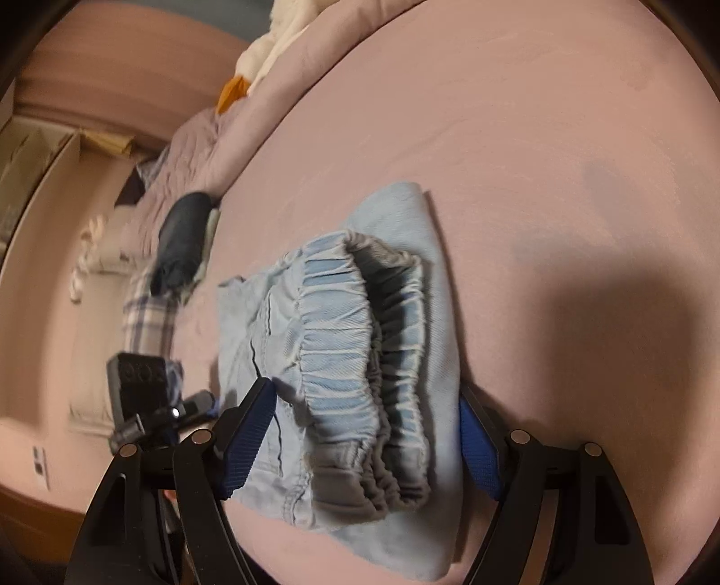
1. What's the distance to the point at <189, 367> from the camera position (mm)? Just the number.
455
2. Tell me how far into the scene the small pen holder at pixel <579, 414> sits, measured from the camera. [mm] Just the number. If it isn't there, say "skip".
skip
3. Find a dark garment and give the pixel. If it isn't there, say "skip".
<179, 243>
